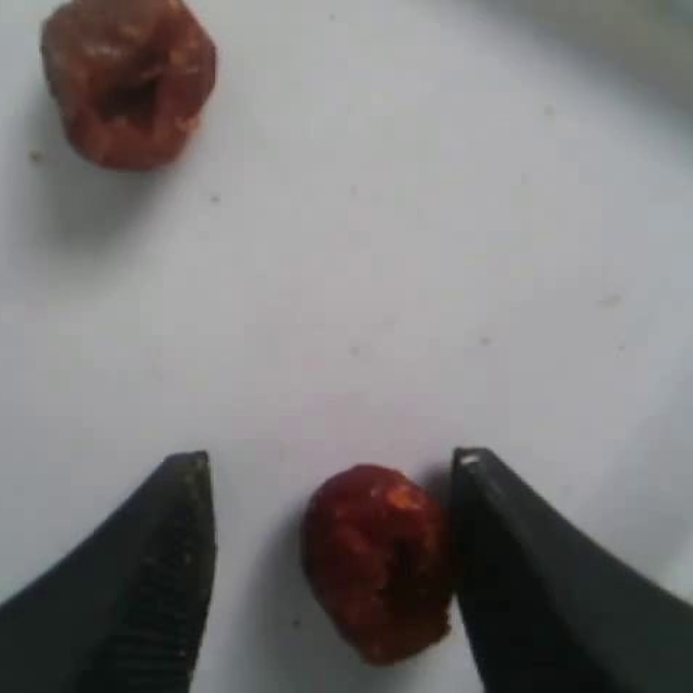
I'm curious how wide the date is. Approx. 2.4 centimetres.
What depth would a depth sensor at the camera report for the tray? Approx. 11.7 centimetres.
